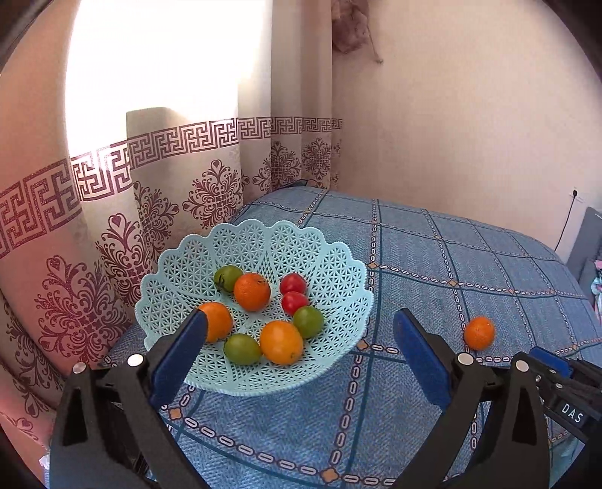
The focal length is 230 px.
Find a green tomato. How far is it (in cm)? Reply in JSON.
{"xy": [308, 319], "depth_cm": 19.9}
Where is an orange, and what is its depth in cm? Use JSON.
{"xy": [281, 342], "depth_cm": 17.2}
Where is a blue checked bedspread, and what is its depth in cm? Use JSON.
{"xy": [350, 428], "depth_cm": 13.6}
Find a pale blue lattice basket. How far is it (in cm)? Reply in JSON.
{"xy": [278, 250], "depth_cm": 29.0}
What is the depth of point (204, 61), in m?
0.277
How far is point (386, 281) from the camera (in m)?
0.282
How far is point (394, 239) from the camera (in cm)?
36.5
